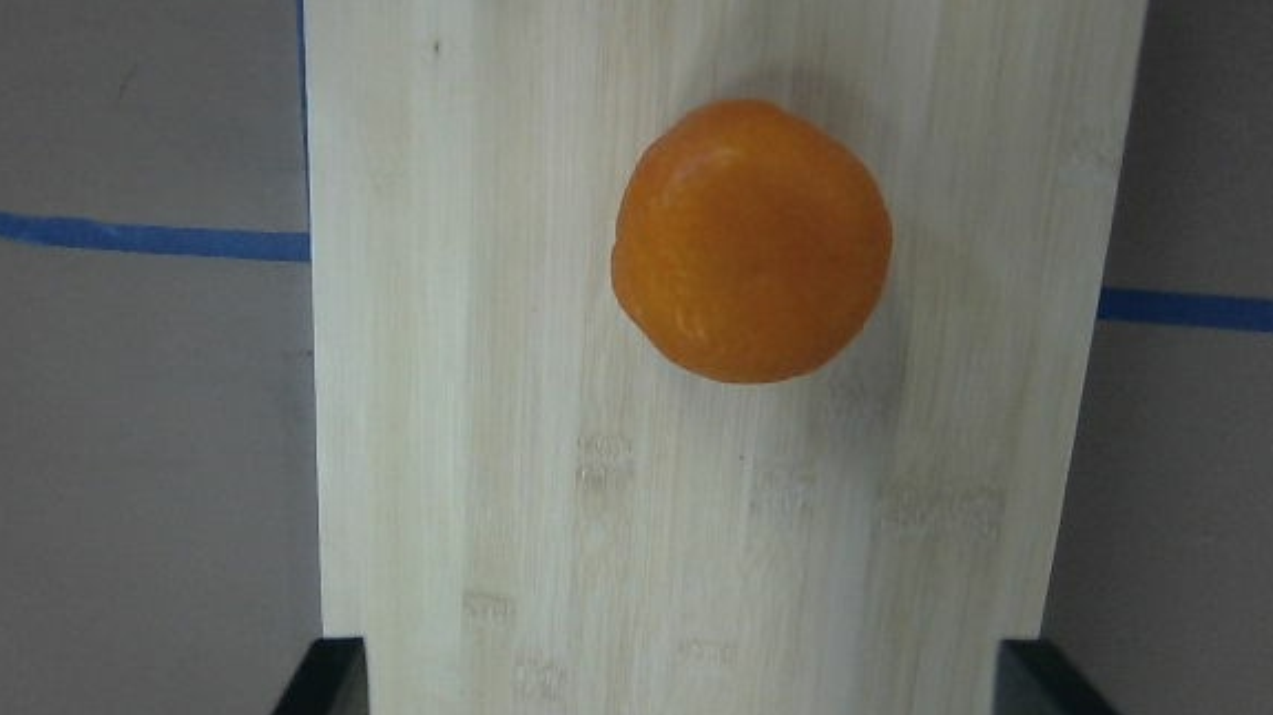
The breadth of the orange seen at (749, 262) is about 6.7 cm.
